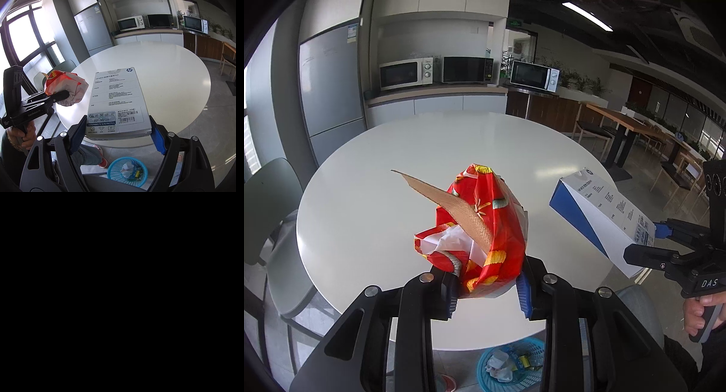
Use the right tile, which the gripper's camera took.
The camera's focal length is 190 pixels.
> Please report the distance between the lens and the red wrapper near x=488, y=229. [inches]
3.1
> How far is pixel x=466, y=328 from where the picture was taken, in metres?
0.146
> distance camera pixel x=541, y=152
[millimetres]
446
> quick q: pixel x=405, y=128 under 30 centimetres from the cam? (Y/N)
N
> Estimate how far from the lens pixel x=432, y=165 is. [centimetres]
35.8
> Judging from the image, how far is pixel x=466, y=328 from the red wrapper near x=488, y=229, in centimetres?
13.1
